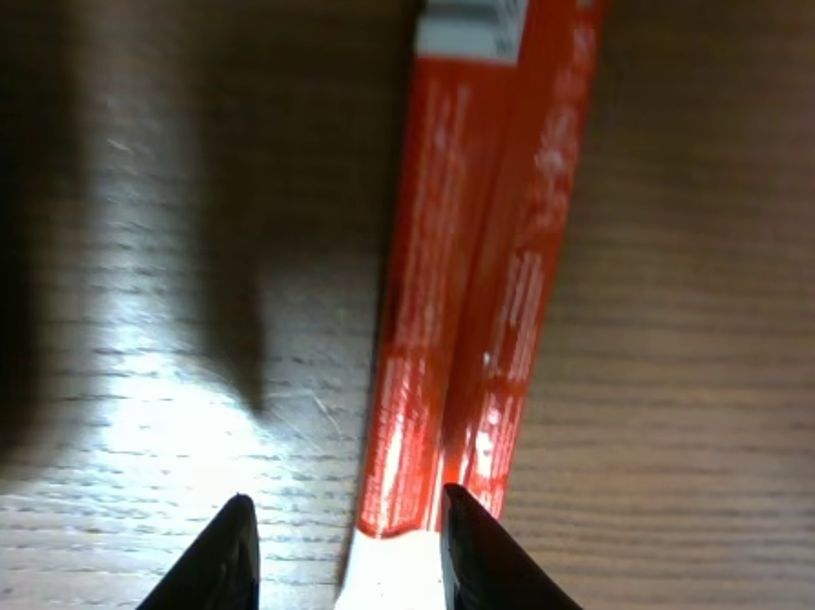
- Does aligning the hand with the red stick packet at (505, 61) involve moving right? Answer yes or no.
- yes
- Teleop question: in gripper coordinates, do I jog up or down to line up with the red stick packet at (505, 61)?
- The gripper should go up.
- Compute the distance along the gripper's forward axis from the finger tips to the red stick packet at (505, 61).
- 1.8 centimetres ahead.
